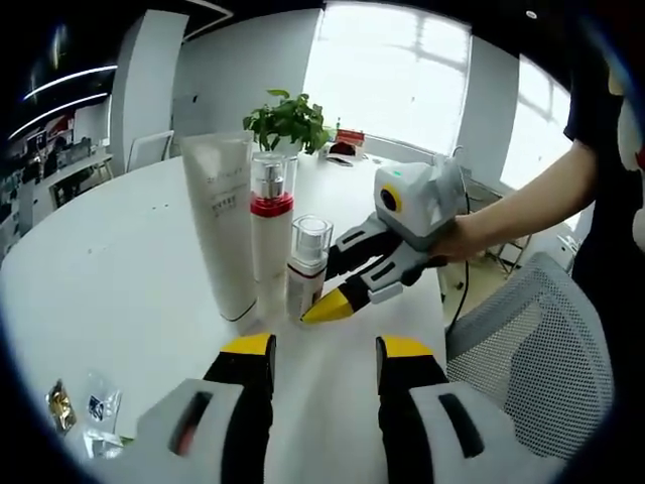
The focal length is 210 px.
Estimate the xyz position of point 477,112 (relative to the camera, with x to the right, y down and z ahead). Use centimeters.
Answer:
(160.5, -138.0, 154.5)

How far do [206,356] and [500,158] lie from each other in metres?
2.758

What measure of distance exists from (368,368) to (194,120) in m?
3.599

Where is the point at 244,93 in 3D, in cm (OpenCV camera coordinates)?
(-106.7, -189.8, 210.3)

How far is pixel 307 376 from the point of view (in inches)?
6.82

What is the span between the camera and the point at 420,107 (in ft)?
5.919

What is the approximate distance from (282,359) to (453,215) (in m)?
0.214

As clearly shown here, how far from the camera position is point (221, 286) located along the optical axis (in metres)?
0.154

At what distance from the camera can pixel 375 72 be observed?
1.738m

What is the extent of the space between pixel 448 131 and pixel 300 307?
2.462 meters

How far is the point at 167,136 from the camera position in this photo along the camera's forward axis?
0.888 meters

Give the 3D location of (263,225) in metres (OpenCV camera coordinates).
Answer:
(-0.054, -0.013, 0.175)

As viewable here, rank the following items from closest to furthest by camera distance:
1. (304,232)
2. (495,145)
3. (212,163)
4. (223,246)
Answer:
1. (212,163)
2. (223,246)
3. (304,232)
4. (495,145)

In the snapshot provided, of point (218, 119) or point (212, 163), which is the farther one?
point (218, 119)

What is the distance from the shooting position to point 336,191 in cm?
64.8

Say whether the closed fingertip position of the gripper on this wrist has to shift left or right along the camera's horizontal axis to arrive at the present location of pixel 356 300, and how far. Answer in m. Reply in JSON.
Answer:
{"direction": "right", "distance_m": 0.029}

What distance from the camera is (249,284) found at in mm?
183

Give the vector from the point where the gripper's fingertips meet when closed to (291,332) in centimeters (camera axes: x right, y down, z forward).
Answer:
(-3.6, 4.9, 9.1)

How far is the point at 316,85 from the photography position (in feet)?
6.428

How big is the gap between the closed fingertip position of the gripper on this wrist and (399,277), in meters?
0.091

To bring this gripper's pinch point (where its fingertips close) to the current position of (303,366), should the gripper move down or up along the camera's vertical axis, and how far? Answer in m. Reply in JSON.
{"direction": "down", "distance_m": 0.072}

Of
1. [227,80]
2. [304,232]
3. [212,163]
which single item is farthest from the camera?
[227,80]

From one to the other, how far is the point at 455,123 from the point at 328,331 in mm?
2489

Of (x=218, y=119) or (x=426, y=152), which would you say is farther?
(x=218, y=119)

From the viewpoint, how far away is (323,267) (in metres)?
0.182

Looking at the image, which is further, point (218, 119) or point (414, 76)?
point (218, 119)

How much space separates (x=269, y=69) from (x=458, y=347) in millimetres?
2937
